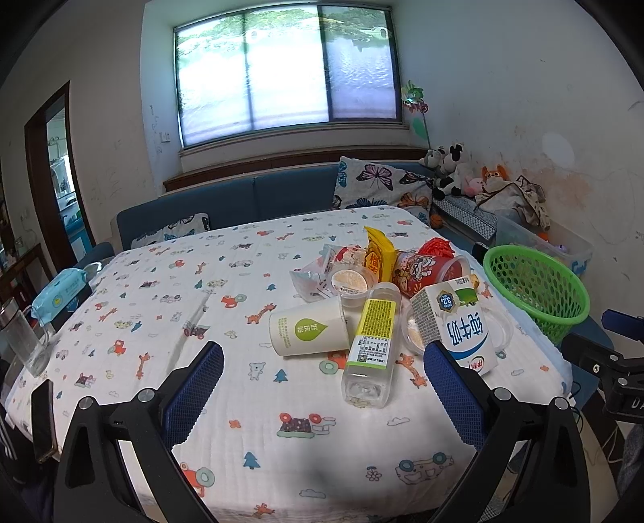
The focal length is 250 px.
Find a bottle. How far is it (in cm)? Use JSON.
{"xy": [370, 362], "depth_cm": 20.5}
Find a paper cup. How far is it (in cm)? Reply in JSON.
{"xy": [314, 327], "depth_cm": 25.2}
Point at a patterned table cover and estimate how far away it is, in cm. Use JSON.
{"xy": [356, 464], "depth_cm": 16.9}
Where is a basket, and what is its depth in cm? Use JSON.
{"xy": [531, 278], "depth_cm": 44.9}
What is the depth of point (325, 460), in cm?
17.5
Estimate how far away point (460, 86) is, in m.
1.053
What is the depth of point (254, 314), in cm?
35.9
